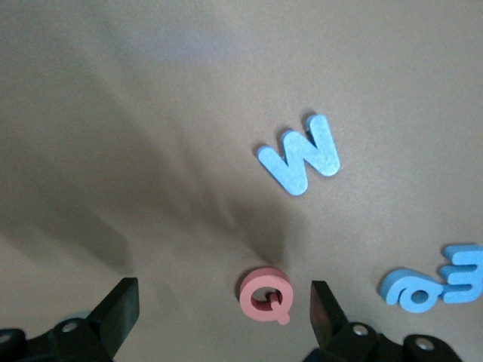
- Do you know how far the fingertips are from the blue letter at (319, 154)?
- Close to 9.3 cm.
